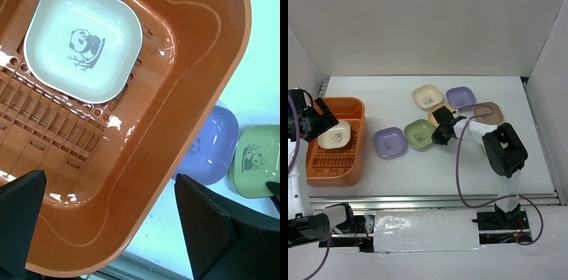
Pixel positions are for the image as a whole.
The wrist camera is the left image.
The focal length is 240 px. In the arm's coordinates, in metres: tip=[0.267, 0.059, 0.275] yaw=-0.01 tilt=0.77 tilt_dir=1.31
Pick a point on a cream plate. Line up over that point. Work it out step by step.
Cream plate: pixel (82, 46)
Going straight down, the gripper lands at: (78, 138)
Gap right in the picture ~ 0.007 m
Gap up in the picture ~ 0.135 m
Picture right, in the arm's axes = (cos(yaw), sin(yaw)) = (cos(-0.01), sin(-0.01)) = (1.000, -0.010)
Picture up, in the arm's axes = (-sin(yaw), cos(yaw)) = (0.010, 1.000)
Move = gap right * picture right + gap up * picture up = 0.007 * (1.000, -0.010) + 0.135 * (0.010, 1.000) = (0.008, 0.135) m
New position = tip + move = (0.267, 0.059) + (0.008, 0.135) = (0.275, 0.194) m
Length of the move = sqrt(0.008**2 + 0.135**2) = 0.135 m
Lined up to begin with (within 0.02 m)? 0.135 >= 0.02, so no
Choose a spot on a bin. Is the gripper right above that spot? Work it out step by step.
Bin: pixel (180, 92)
Going straight down, the gripper lands at: (78, 138)
Gap right in the picture ~ 0.135 m
Gap up in the picture ~ 0.070 m
Picture right, in the arm's axes = (cos(yaw), sin(yaw)) = (cos(-0.01), sin(-0.01)) = (1.000, -0.010)
Picture up, in the arm's axes = (-sin(yaw), cos(yaw)) = (0.010, 1.000)
Move = gap right * picture right + gap up * picture up = 0.135 * (1.000, -0.010) + 0.070 * (0.010, 1.000) = (0.136, 0.069) m
New position = tip + move = (0.267, 0.059) + (0.136, 0.069) = (0.403, 0.128) m
Length of the move = sqrt(0.136**2 + 0.069**2) = 0.153 m
Lined up (within 0.02 m)? 0.153 >= 0.02, so no
